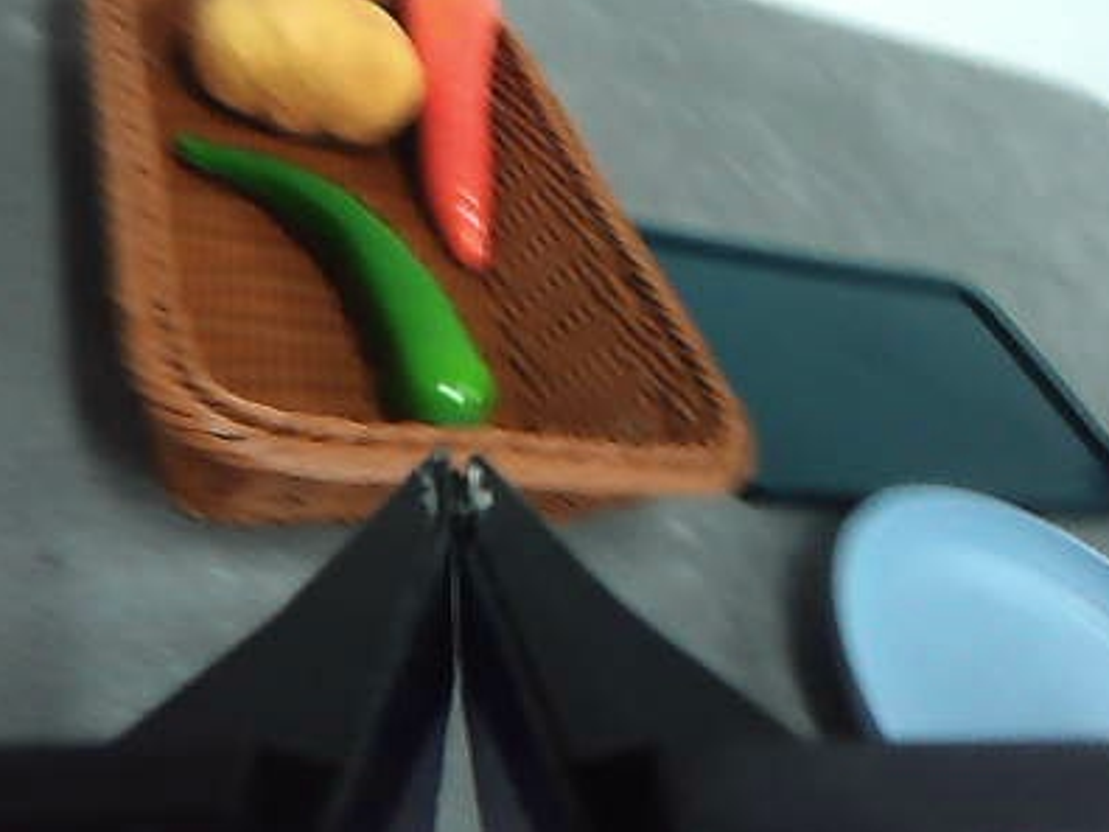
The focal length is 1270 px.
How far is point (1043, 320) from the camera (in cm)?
72.7
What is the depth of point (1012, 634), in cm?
47.3
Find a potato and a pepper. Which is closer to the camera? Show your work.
Potato: at (301, 54), depth: about 47.8 cm
Pepper: at (354, 273), depth: about 42.5 cm
Depths: 42.5 < 47.8
Closer: pepper
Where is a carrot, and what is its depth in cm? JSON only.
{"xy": [455, 105], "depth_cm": 50.9}
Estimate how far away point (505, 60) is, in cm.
54.8
